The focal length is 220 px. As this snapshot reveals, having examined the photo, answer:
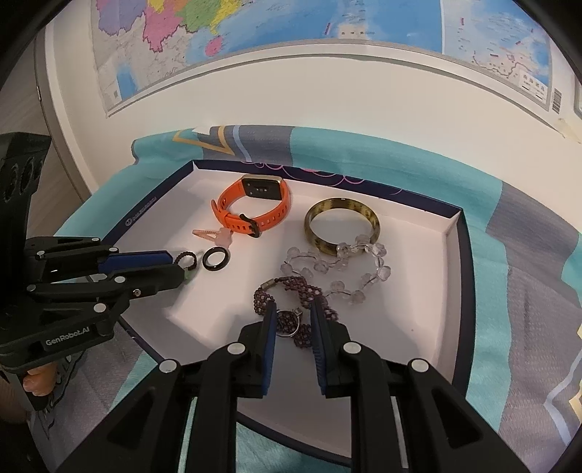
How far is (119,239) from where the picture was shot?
180 millimetres

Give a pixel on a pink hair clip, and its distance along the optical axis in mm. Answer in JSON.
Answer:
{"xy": [215, 234], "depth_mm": 188}

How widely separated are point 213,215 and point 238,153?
140 millimetres

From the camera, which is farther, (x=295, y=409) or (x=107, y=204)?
(x=107, y=204)

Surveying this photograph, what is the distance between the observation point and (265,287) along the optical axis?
5.85 inches

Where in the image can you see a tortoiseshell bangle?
(342,227)

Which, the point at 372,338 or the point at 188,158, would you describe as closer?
the point at 372,338

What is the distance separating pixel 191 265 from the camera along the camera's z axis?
167 millimetres

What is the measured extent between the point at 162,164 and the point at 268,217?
321 mm

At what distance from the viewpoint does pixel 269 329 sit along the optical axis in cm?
9.4

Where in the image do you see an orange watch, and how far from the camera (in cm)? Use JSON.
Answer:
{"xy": [254, 207], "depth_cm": 20.8}

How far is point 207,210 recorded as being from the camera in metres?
0.21

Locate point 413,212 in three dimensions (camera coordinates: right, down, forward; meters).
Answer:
(0.103, -0.033, 0.169)

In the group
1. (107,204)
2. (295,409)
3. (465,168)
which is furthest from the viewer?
(107,204)

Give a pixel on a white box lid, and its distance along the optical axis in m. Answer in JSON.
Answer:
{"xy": [418, 254], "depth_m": 0.156}

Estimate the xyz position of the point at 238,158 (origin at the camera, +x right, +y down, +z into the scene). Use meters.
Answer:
(-0.080, -0.138, 0.305)

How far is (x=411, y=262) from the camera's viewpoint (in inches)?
5.98

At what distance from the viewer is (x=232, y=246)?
0.585 ft

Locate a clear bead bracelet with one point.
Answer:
(340, 265)

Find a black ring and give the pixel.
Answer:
(216, 259)

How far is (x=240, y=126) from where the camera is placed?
27.2 cm

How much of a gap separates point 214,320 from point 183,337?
0.03 meters

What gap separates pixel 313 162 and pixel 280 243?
0.425ft
